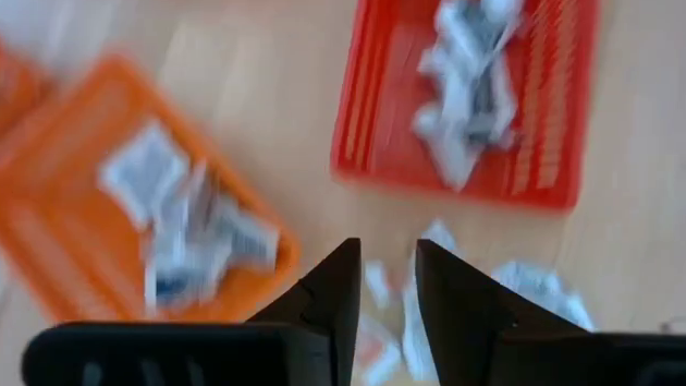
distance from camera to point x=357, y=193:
22 cm
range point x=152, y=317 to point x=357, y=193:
15 cm
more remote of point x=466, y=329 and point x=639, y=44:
Point x=639, y=44
